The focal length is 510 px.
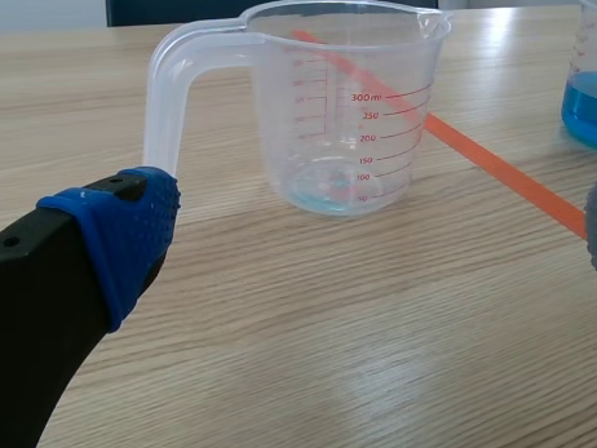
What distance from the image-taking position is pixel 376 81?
0.199 meters

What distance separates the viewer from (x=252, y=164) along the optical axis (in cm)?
29.3

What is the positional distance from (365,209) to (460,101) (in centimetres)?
18.9

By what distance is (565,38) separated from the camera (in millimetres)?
578

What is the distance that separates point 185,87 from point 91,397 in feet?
0.401

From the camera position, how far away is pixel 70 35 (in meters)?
0.514

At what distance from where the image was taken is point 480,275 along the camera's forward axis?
0.215m

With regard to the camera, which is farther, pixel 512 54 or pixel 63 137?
pixel 512 54

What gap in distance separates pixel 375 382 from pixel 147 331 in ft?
0.270

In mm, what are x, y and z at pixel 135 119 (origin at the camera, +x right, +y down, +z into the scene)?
(-109, -70, 344)

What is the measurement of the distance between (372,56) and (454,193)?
0.109 m

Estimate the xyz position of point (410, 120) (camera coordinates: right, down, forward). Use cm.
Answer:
(5.0, -4.6, 22.3)

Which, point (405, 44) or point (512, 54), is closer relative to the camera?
point (405, 44)

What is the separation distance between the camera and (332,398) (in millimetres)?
164

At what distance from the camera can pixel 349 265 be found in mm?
220

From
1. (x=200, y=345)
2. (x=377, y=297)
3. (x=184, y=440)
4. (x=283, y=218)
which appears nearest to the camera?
(x=184, y=440)

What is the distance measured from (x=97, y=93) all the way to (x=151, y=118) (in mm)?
189

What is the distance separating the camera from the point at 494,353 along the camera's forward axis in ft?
0.588

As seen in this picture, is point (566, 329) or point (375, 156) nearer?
point (566, 329)

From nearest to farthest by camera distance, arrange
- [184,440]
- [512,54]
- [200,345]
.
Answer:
1. [184,440]
2. [200,345]
3. [512,54]

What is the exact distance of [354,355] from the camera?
0.178 m

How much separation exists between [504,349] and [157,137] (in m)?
0.164

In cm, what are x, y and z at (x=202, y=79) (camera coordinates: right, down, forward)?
(-7.8, -11.8, 41.4)
